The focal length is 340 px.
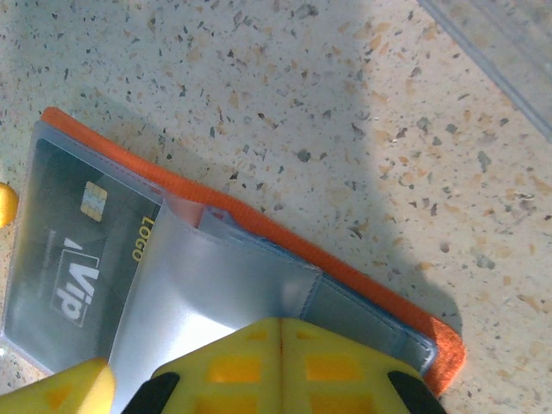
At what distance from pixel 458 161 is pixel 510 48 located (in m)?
0.024

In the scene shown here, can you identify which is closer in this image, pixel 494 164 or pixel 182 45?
pixel 494 164

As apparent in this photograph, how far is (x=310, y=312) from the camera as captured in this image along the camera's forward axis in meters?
0.089

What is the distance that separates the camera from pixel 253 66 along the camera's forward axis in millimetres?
95

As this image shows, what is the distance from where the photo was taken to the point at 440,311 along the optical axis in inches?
3.19

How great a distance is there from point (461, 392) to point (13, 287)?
0.158 meters

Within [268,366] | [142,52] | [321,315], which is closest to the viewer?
[268,366]

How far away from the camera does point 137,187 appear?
0.335ft

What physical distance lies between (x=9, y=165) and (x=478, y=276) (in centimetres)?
19.1

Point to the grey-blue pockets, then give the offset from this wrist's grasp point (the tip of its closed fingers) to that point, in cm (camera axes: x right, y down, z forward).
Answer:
(362, 315), offset (2.0, -0.8, -0.8)

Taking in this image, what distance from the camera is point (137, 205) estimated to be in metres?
0.103

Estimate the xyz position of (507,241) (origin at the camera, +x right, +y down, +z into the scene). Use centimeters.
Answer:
(5.0, 0.7, 7.3)

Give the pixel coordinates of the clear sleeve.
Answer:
[216, 285]

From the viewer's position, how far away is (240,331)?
0.081 m

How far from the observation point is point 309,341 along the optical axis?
76mm

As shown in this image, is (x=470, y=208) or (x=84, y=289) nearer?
(x=470, y=208)

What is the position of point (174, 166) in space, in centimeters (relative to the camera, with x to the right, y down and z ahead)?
(-3.4, -1.4, 11.2)

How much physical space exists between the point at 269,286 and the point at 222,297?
13mm

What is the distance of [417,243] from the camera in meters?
0.081
